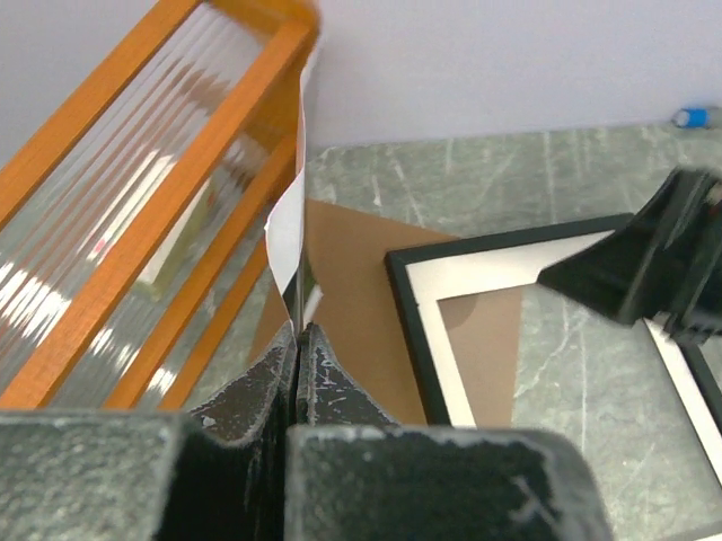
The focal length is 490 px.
[request] Can you tell me which is farther away, point (658, 256) or point (546, 300)?
[reply] point (546, 300)
[request] Q: distance between point (658, 256) and point (602, 251)? Roughly is fine.
[reply] 4 cm
[request] what is distance of point (121, 115) to the camera
Roughly is fine.
[reply] 37 cm
[request] What depth would a depth sensor at the camera report for point (404, 70)? Roughly is fine.
[reply] 58 cm
[request] Distance between point (121, 115) and point (404, 70) please
Roughly is fine.
[reply] 34 cm
